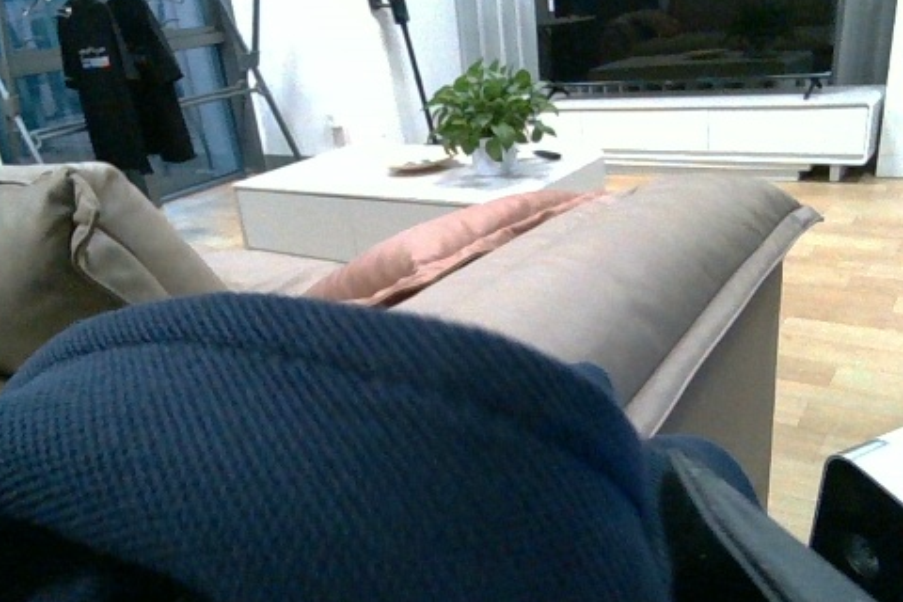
1. How close are the fingertips to the garment @ (416, 499), distance-wise? (in inches) Number only.
1.6
